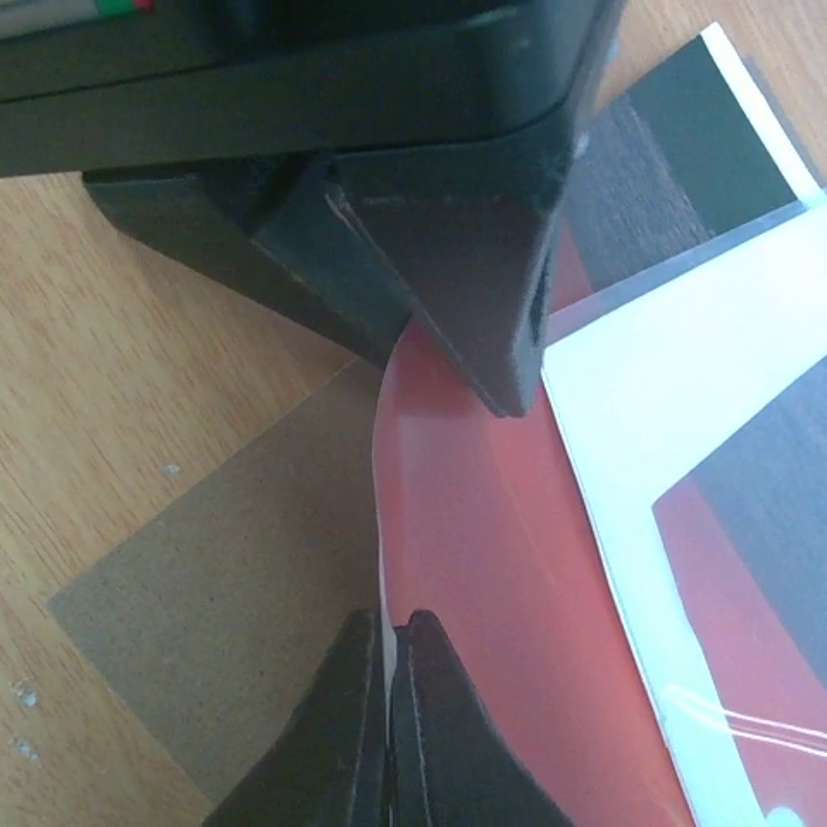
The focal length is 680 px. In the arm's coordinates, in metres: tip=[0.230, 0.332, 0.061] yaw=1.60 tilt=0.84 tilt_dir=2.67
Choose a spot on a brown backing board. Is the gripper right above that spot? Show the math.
Brown backing board: pixel (221, 602)
Spot straight below the gripper: (281, 631)
Gap right in the picture ≈ -0.013 m
Gap up in the picture ≈ 0.005 m
Picture right, in the arm's axes = (cos(yaw), sin(yaw)) = (cos(1.60), sin(1.60)) = (-0.029, 1.000)
Picture up, in the arm's axes = (-sin(yaw), cos(yaw)) = (-1.000, -0.029)
Move = gap right × picture right + gap up × picture up = -0.013 × (-0.029, 1.000) + 0.005 × (-1.000, -0.029) = (-0.005, -0.013) m
Target = tip + move = (0.230, 0.332) + (-0.005, -0.013) = (0.225, 0.319) m
Distance to move = √((-0.005)² + (-0.013)²) = 0.014 m
Lined up (within 0.02 m)? 0.014 < 0.02, so yes
